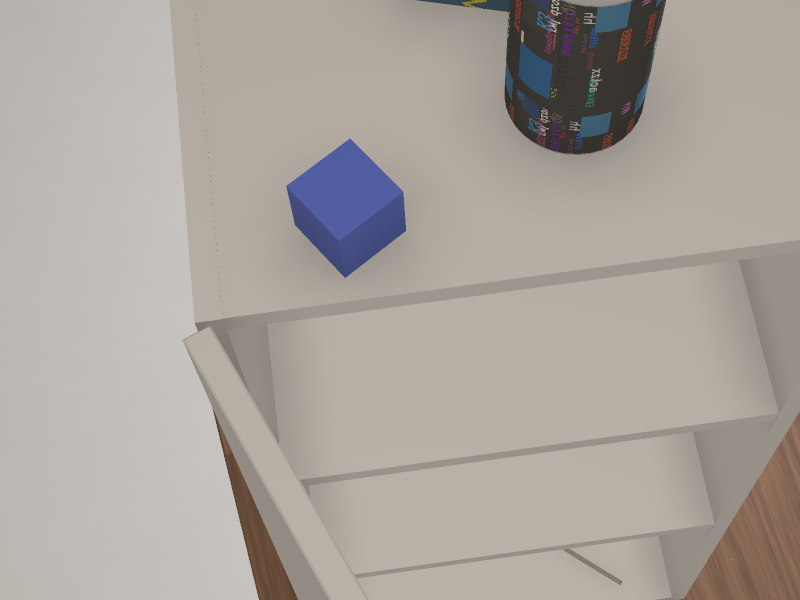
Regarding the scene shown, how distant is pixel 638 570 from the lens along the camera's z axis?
1.31 meters

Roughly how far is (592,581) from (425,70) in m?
0.74

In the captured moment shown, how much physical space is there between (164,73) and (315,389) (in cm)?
152.1

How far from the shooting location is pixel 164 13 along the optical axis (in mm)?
2352

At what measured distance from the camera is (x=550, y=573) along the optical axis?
130.9cm

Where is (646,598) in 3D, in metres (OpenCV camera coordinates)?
(0.225, 0.272, 1.296)

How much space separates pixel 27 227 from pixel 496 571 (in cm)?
116.0

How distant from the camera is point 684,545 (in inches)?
47.40

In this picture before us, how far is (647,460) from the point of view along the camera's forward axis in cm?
110.1

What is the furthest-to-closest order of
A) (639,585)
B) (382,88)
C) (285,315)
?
(639,585) > (382,88) > (285,315)

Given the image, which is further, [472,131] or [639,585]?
[639,585]

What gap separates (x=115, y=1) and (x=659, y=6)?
6.282ft

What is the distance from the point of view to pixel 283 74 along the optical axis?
27.18 inches

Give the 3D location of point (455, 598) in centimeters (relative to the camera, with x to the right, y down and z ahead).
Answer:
(5.1, 27.4, 130.2)

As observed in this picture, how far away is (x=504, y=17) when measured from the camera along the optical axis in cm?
70.0

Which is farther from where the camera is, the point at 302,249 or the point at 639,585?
the point at 639,585

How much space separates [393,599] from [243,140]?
2.373 ft

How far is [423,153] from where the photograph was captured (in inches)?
26.32

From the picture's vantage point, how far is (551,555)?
1.32 m

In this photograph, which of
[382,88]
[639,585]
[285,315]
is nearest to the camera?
[285,315]

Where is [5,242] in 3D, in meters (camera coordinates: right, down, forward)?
(-0.606, -0.088, 2.182)

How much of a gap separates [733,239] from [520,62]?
0.13 meters
